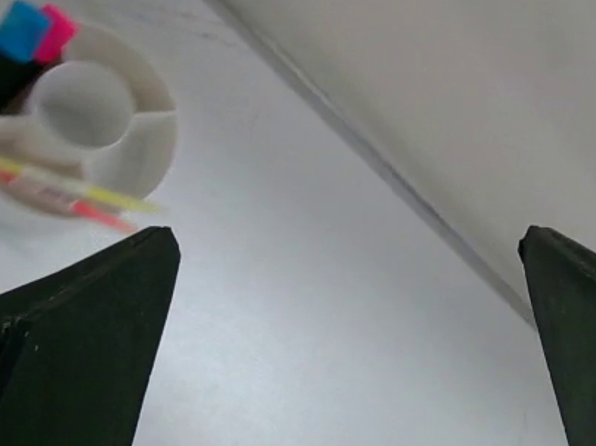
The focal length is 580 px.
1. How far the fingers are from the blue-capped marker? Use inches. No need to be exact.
13 inches.
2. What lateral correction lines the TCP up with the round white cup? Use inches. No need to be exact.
Left 8 inches.
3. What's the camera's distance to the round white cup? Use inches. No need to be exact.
15 inches.
